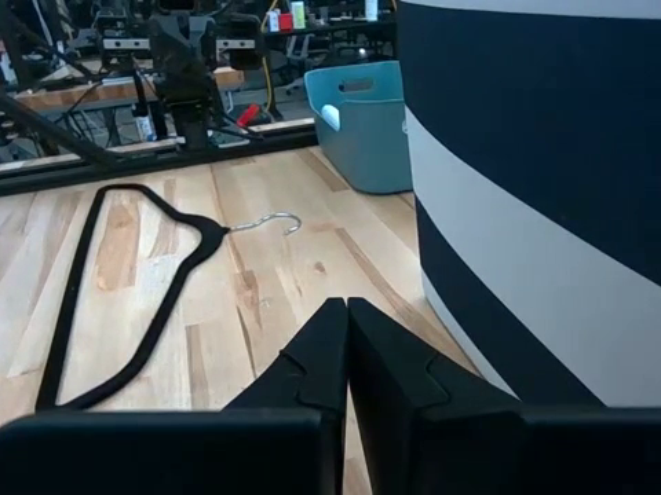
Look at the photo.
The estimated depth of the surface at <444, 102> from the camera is 229 millimeters.
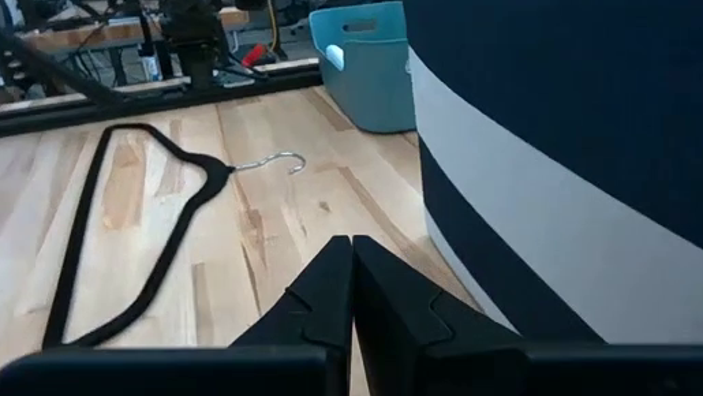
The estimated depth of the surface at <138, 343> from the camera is 293 millimeters.
